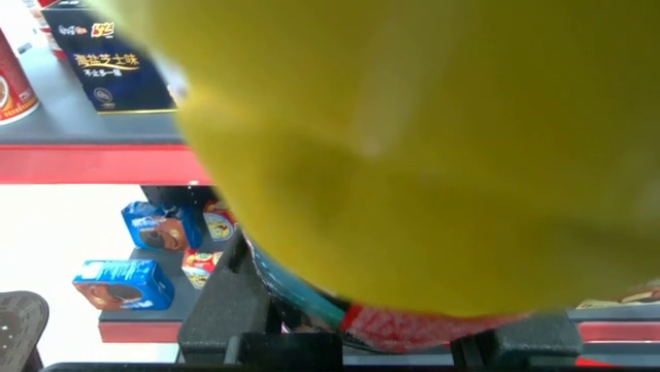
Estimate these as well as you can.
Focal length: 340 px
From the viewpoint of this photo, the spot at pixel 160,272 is 23.4 in away.
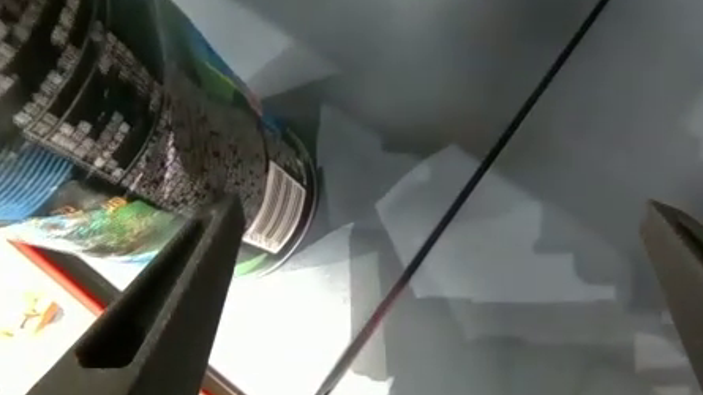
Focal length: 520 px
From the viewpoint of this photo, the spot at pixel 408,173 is 8.4 in away.
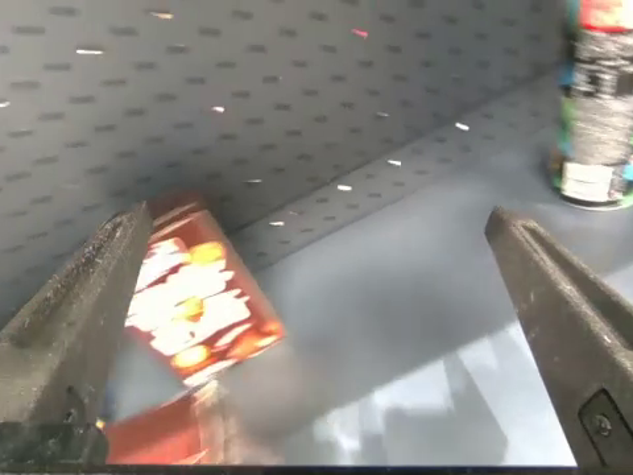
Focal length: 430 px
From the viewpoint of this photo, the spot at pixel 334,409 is 12.4 in away.
